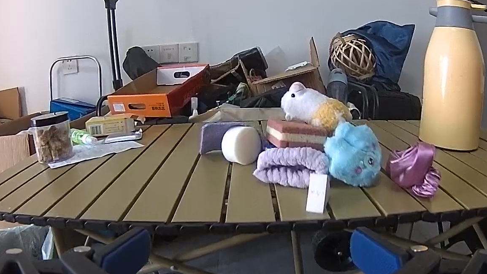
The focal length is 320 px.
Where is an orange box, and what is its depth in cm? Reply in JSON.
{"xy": [146, 98], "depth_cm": 86.9}
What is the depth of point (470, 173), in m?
0.430
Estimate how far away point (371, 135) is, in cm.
41.1
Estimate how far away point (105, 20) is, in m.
1.262
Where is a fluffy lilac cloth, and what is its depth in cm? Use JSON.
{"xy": [287, 166], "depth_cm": 42.1}
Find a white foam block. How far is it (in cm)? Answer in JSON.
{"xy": [320, 183], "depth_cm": 34.9}
